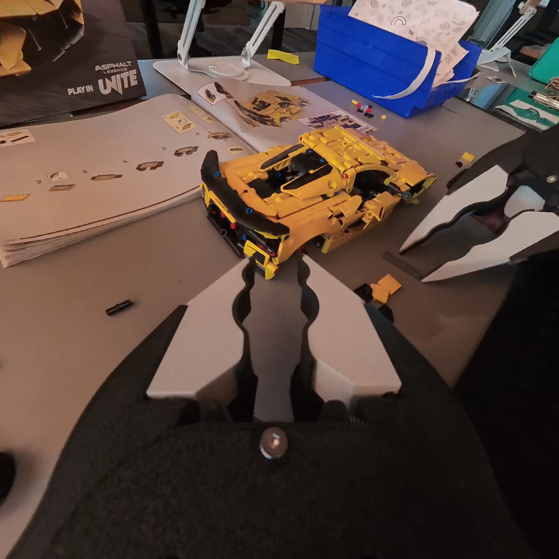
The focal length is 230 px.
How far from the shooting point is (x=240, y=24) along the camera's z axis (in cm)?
301.0

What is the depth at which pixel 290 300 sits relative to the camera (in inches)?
7.81

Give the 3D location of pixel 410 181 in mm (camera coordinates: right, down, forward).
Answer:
(138, -104, 248)

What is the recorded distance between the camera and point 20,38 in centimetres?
23.7

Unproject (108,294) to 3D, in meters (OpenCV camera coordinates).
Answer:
(-0.129, 0.012, 0.177)

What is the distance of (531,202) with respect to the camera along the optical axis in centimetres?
20.4

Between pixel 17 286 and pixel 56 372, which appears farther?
pixel 17 286

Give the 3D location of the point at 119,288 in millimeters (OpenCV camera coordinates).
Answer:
(-123, 7, 181)

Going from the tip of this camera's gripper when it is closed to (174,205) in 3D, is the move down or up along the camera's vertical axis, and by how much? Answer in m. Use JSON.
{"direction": "up", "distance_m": 0.061}

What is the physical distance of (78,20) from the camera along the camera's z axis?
0.26 m

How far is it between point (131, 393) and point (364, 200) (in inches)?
9.25

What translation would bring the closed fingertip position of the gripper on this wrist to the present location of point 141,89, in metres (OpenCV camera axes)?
(-0.201, -0.263, 0.189)

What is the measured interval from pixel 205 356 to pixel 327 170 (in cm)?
18.7

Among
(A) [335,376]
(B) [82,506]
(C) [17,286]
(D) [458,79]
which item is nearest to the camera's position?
(B) [82,506]

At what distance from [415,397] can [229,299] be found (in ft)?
0.23

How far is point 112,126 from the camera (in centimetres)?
28.8

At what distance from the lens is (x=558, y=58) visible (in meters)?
0.87

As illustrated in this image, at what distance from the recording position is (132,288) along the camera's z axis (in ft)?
0.60

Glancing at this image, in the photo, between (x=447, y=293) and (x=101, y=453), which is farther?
(x=447, y=293)

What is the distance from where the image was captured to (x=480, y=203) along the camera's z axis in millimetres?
206

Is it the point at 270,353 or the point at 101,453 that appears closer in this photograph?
the point at 101,453

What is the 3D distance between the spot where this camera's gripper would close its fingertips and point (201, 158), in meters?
0.19

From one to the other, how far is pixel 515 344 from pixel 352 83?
58.0 cm

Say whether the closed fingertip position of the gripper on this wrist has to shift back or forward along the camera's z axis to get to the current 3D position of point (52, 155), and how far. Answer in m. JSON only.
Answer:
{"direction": "forward", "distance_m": 0.093}

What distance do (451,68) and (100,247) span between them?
692 mm

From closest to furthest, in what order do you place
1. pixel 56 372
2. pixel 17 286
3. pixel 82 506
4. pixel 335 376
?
pixel 82 506
pixel 335 376
pixel 56 372
pixel 17 286

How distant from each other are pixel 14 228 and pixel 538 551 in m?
0.38
